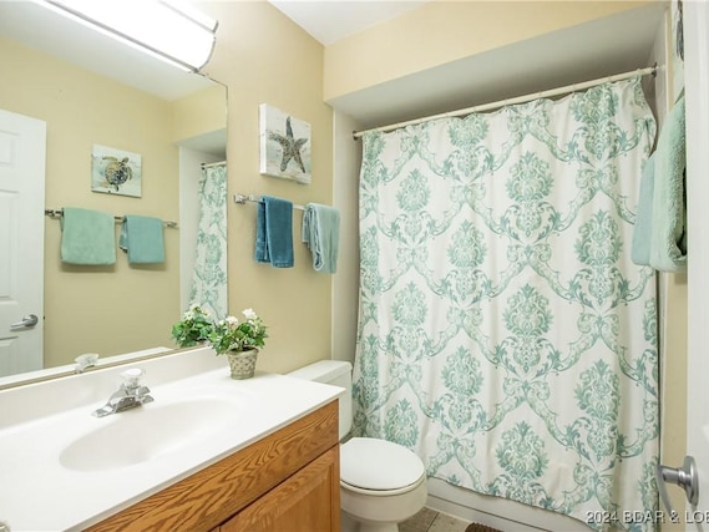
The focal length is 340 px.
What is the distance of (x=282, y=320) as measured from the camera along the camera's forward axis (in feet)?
5.32

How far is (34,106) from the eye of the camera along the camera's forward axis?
0.92 metres

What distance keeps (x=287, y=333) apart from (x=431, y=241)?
87 centimetres

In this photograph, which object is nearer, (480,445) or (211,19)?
(211,19)

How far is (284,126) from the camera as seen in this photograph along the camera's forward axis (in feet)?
5.21

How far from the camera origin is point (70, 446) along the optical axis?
79 centimetres

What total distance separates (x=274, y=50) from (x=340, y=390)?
4.98 feet

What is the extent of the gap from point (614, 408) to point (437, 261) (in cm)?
96

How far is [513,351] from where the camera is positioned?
5.12ft

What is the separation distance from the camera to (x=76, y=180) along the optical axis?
3.27 ft

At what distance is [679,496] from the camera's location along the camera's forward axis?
3.59ft

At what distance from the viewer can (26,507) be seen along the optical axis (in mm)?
573

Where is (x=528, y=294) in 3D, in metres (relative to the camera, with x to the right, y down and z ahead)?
(0.81, 0.13, 1.53)

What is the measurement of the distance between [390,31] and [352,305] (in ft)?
4.81

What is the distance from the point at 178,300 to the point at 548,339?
1.54m

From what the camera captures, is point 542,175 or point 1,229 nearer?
point 1,229

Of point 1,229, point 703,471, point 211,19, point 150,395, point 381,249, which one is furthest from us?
point 381,249

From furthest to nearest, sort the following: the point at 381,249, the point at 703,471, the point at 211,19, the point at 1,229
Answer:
the point at 381,249 > the point at 211,19 > the point at 1,229 > the point at 703,471

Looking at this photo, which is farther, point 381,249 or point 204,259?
point 381,249

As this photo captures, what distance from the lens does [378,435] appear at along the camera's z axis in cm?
191

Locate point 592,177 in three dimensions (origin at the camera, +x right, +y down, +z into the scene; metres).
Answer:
(1.03, -0.38, 1.42)

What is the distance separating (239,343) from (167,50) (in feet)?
3.41

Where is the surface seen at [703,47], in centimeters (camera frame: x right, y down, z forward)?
(57, -35, 53)
